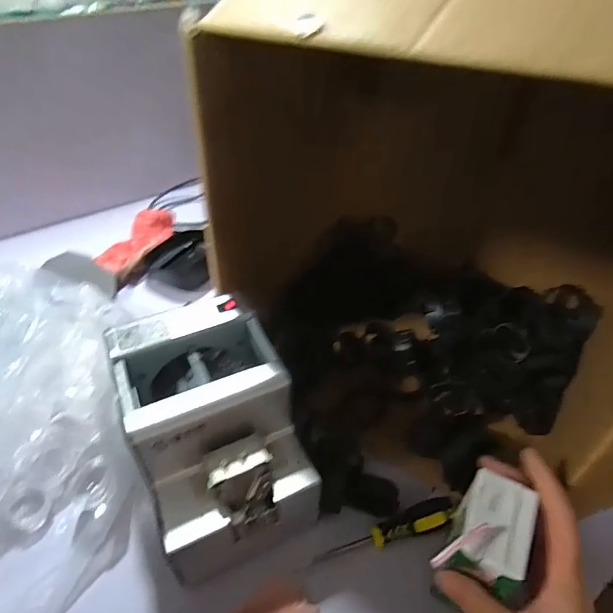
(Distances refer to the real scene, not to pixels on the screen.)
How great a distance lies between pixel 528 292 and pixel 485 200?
0.413 feet

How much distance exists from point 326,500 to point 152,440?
0.185 metres

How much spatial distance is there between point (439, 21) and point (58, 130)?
0.628 m

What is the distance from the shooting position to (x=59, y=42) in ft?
2.221

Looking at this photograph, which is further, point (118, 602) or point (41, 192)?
point (41, 192)

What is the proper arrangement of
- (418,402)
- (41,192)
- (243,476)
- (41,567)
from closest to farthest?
(243,476) < (41,567) < (418,402) < (41,192)

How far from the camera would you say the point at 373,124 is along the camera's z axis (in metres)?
0.647

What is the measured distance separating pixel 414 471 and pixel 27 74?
784mm

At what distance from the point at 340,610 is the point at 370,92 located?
62.1 cm

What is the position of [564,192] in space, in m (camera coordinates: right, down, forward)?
(0.289, -0.128, 0.496)

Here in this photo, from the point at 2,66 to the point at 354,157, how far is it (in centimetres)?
53.8

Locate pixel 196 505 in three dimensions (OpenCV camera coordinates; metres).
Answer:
(-0.086, 0.156, 0.347)

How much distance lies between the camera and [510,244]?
1.829 feet

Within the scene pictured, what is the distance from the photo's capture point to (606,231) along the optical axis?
0.474 meters

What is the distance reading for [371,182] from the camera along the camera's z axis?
2.166 ft

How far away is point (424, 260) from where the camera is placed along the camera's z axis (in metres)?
0.603

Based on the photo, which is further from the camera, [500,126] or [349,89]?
[349,89]

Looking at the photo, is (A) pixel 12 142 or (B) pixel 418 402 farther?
(A) pixel 12 142

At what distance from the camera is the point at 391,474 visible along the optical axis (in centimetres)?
42.9

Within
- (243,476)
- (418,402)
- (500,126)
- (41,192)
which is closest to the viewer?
(243,476)

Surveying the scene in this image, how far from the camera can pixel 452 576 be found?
312 mm

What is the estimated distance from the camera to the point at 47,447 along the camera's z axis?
0.430 m

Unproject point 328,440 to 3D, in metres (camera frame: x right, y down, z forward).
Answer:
(0.023, 0.138, 0.458)
